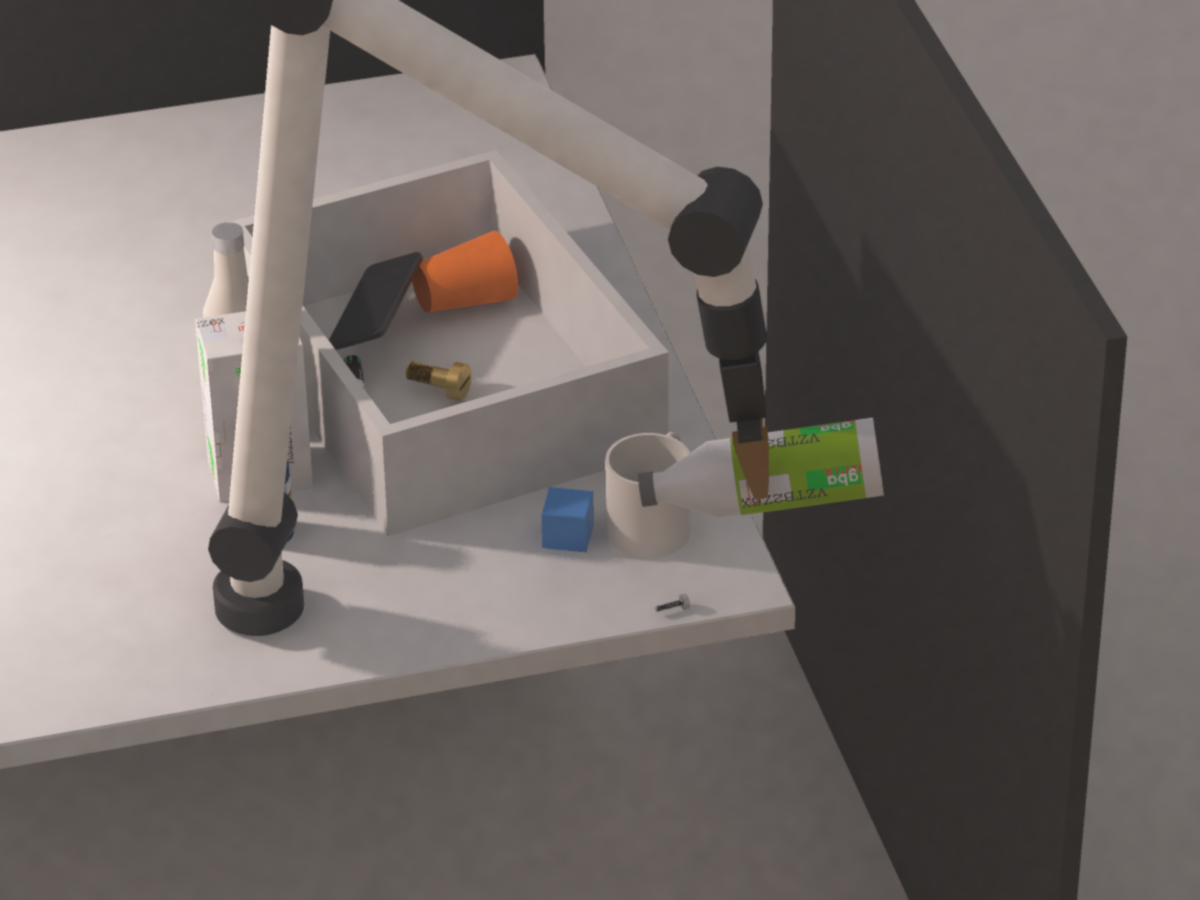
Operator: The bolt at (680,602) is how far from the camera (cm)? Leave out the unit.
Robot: 358
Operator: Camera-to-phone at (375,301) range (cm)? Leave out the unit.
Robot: 388
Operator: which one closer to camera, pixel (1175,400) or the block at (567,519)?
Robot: block at (567,519)
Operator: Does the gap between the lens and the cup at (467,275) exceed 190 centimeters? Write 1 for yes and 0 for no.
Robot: 1
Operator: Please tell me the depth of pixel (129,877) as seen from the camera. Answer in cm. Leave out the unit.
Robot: 453
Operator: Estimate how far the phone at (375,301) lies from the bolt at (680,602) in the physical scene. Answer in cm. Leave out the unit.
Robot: 52
